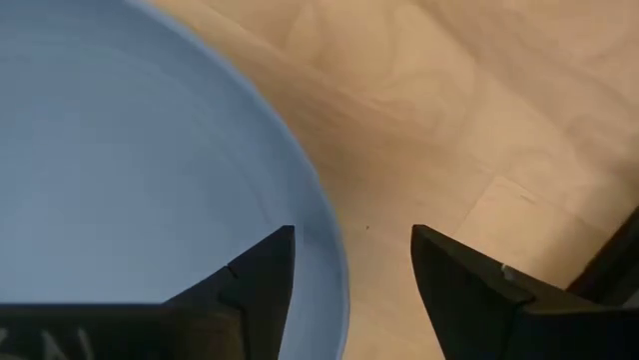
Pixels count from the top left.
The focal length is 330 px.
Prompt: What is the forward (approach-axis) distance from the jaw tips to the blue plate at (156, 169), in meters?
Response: I'd say 0.020m.

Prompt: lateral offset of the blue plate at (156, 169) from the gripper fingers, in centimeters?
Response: My estimate is 7.2cm left.

